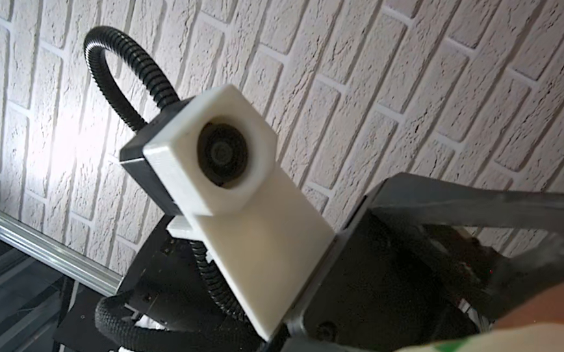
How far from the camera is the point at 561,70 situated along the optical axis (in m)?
0.554

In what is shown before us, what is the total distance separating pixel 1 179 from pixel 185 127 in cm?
83.9

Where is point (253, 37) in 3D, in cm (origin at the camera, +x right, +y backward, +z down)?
(-3.8, -64.5, -18.3)

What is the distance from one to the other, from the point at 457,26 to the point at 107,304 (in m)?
0.525

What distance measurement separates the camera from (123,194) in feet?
2.607

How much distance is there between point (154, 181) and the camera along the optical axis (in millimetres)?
177

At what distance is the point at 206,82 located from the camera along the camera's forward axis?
2.243 ft

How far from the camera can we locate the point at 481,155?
2.008 feet

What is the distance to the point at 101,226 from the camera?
32.69 inches

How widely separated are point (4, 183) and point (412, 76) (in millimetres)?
742

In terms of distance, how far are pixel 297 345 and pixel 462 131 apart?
52.5 cm

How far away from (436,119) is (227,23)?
32.5cm

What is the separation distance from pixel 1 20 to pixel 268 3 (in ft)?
1.413

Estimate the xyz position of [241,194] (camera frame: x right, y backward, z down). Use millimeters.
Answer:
(-15, -172, 7)

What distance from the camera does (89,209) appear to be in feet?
2.700

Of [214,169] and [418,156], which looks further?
[418,156]

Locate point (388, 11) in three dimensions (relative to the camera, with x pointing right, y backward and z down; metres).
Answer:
(0.144, -0.588, -0.204)

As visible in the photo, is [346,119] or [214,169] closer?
[214,169]

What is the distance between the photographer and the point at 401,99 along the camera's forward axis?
618mm

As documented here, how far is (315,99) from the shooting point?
649 millimetres
